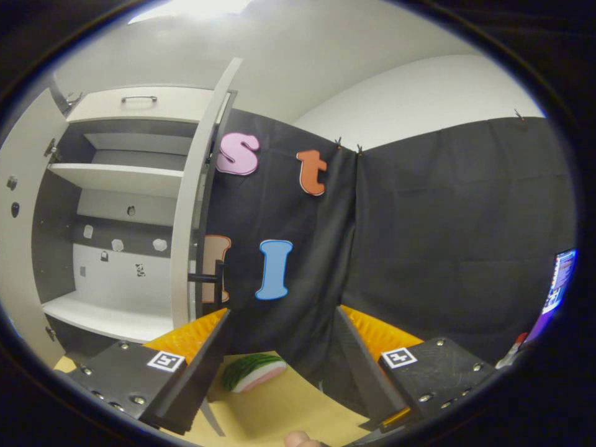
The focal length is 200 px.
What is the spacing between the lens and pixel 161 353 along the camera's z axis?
0.193 ft

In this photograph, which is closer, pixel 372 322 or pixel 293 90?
pixel 372 322

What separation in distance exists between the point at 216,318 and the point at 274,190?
813 mm

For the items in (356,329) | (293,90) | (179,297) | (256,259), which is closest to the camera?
(356,329)

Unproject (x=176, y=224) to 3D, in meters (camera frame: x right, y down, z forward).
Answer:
(-0.106, 0.000, 0.150)

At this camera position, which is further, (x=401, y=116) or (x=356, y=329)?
(x=401, y=116)

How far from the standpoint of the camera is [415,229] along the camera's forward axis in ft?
2.50

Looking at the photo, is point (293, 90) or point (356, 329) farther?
point (293, 90)

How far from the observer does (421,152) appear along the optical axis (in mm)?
786

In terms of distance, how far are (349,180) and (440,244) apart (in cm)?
63.3

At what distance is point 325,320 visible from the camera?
1007mm

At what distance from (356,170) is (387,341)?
1160 millimetres

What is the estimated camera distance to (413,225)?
0.78 m

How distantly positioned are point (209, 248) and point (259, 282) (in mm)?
290

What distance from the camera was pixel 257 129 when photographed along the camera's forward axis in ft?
2.88

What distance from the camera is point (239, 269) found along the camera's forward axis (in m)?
0.82

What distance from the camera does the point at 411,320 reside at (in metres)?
0.65

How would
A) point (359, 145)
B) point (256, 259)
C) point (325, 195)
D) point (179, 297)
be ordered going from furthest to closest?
point (359, 145)
point (325, 195)
point (256, 259)
point (179, 297)

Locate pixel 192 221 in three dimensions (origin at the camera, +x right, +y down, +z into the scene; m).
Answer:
(-0.095, -0.003, 0.162)

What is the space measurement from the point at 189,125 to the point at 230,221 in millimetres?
489

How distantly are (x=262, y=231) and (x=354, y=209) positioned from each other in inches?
20.85

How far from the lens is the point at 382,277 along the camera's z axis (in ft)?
2.76

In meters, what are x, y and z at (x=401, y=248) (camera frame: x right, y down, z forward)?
(0.464, 0.123, 0.800)
